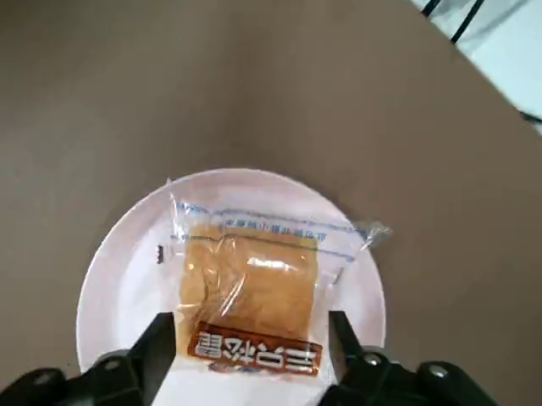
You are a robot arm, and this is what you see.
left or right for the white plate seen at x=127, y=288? left
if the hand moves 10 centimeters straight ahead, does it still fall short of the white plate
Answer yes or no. no
